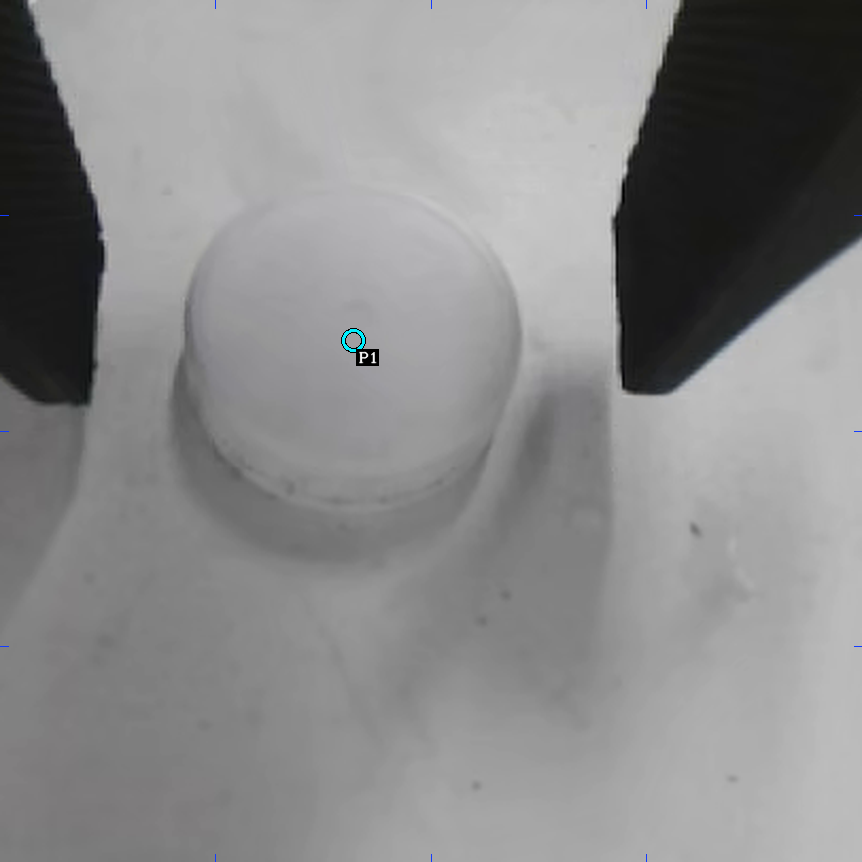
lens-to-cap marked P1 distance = 116 millimeters
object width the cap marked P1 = 38 millimeters
